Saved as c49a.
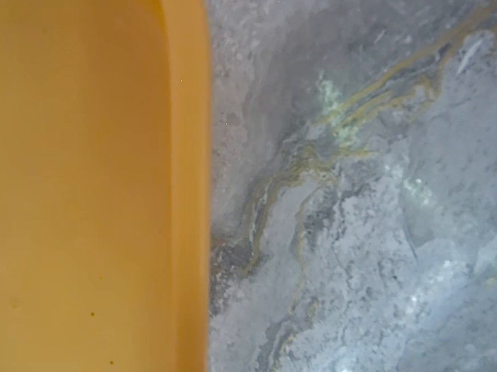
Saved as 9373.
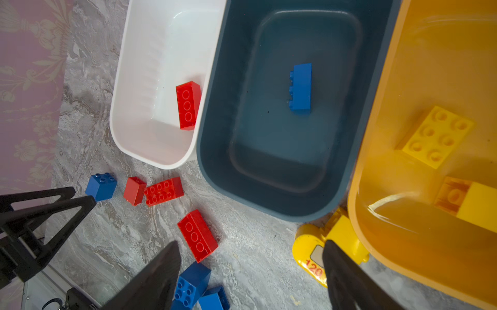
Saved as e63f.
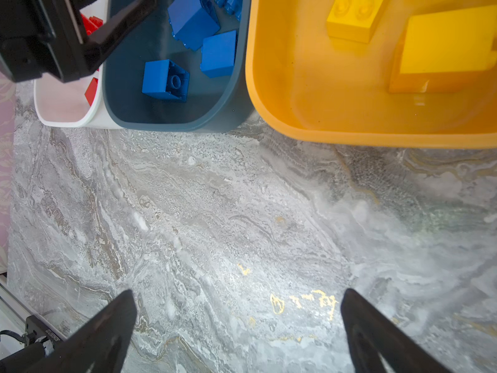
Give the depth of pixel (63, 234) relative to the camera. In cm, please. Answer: 36.5 centimetres.
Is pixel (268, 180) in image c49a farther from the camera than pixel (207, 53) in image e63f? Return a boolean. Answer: False
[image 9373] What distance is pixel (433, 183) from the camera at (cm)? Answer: 18.1 centimetres.
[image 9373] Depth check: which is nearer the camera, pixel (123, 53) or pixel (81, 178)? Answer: Pixel (123, 53).
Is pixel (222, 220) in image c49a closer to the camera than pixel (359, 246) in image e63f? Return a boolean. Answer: True
